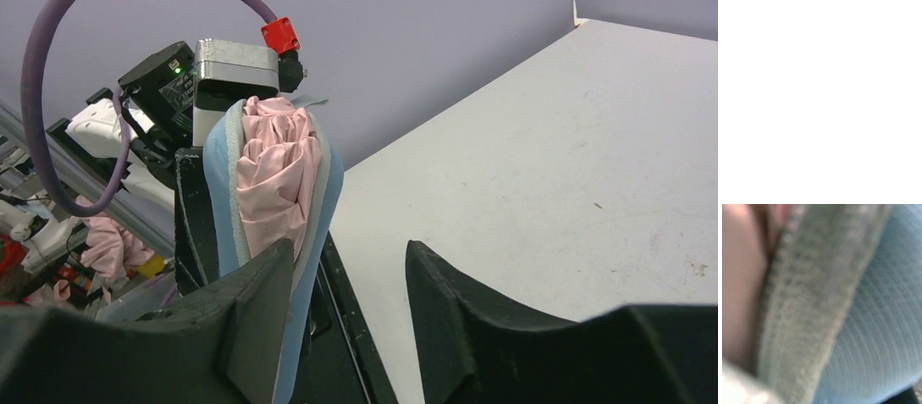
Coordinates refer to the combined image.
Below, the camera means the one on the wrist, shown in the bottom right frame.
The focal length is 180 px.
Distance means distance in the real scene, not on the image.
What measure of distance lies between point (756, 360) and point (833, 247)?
47 millimetres

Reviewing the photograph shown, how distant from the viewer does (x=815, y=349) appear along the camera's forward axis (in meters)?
0.062

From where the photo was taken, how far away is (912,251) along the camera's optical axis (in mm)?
65

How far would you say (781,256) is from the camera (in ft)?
0.201

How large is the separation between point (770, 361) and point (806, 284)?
3.0 centimetres

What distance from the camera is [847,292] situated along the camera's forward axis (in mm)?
60

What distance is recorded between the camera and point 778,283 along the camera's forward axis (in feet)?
0.203

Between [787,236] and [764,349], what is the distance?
40 millimetres

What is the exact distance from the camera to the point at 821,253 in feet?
0.199

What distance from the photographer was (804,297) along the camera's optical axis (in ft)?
0.201

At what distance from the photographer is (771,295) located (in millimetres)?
62

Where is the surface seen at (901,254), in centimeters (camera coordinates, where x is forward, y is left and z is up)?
(6.5, -2.7, 1.7)

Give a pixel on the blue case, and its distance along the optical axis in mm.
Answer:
(899, 308), 65 mm

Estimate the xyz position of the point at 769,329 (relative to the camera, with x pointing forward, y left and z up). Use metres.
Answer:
(0.062, 0.019, -0.009)

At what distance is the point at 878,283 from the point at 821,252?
0.072 feet
